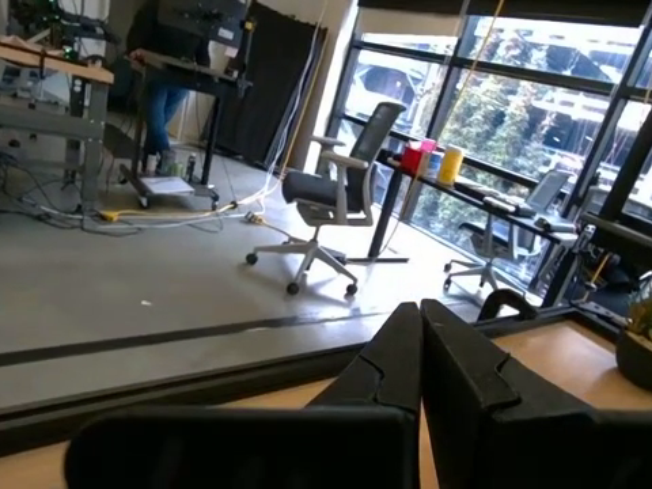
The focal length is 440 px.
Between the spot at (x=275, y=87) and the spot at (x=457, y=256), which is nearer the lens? spot at (x=457, y=256)
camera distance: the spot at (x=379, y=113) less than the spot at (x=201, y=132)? yes
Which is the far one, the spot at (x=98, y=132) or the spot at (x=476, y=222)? spot at (x=476, y=222)
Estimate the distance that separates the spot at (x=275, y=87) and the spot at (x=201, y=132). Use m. 0.89
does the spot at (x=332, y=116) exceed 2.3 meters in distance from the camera yes
